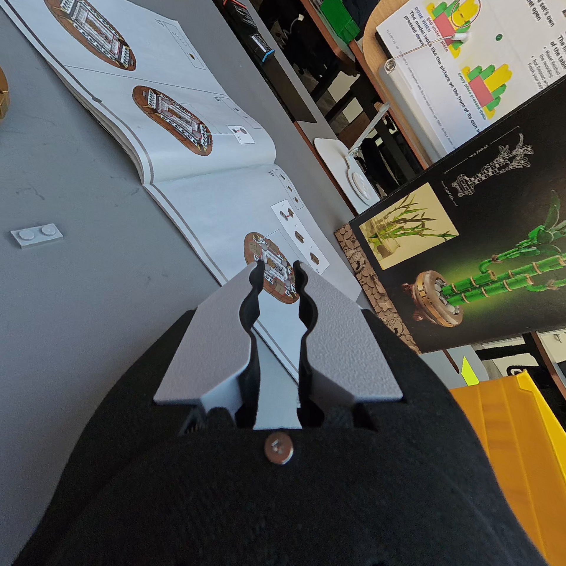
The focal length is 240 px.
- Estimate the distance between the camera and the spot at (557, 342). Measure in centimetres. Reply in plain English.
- I'd say 347.7cm.
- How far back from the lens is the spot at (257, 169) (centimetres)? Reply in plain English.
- Around 26.1cm.
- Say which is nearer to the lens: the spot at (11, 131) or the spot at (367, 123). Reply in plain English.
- The spot at (11, 131), I think.
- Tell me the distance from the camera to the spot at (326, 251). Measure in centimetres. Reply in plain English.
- Looks like 29.5cm.
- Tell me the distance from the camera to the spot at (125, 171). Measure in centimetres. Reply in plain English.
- It's about 16.0cm away.
